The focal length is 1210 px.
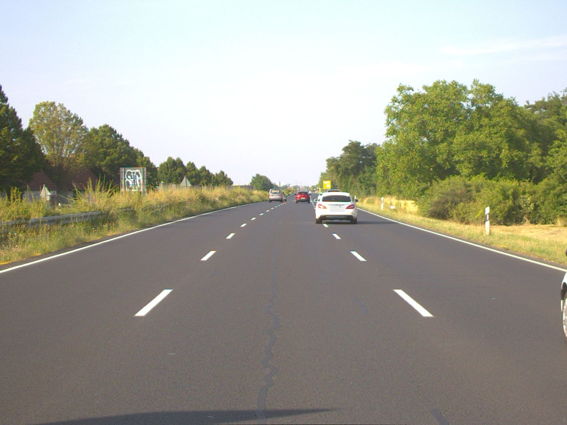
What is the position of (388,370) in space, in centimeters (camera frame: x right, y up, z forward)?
(91, -136, 1050)

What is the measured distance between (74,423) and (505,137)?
71.3 metres

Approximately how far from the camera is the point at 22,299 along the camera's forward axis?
17.2 metres

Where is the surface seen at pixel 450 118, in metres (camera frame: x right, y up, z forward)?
(10.82, 6.03, 78.48)

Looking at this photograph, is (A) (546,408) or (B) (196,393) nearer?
(A) (546,408)

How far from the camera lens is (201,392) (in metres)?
9.25

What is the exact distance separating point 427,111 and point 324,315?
215 feet

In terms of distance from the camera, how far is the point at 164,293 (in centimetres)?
1834

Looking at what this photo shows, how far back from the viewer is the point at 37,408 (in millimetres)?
8722

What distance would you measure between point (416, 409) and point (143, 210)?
4118cm

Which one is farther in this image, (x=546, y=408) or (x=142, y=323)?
(x=142, y=323)

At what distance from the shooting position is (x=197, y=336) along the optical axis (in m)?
12.9

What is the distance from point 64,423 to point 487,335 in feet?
20.3

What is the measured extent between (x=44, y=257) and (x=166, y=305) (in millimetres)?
11810

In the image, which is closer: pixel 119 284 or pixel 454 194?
pixel 119 284

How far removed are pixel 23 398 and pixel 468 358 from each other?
423 cm

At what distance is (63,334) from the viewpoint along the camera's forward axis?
1323 cm

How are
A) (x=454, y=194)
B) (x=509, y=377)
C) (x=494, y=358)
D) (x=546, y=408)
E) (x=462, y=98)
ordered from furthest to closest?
1. (x=462, y=98)
2. (x=454, y=194)
3. (x=494, y=358)
4. (x=509, y=377)
5. (x=546, y=408)

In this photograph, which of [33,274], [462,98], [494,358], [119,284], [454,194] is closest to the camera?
[494,358]

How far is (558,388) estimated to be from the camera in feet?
31.5

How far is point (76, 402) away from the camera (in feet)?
29.2

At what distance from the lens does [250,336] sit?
13055 millimetres

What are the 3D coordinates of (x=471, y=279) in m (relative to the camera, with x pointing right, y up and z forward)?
(3.26, -1.17, 21.05)
